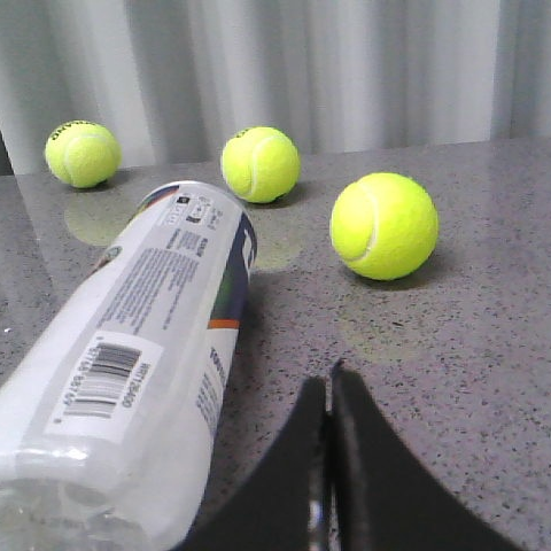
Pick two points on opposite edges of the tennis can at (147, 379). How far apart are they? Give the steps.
True size ≈ 6.5 cm
Edges: (27, 354), (222, 396)
Size in the image = √((222 - 27)² + (396 - 354)²) = 199 px
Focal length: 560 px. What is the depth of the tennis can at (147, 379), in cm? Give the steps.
Distance from the camera = focal length · true size / size in the image = 560 · 6.5 / 199 = 18.3 cm
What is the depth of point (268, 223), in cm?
46.4
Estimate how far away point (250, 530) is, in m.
0.07
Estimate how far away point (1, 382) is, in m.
0.29
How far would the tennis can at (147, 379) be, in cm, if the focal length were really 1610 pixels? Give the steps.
Distance from the camera = focal length · true size / size in the image = 1610 · 6.5 / 199 = 52.6 cm
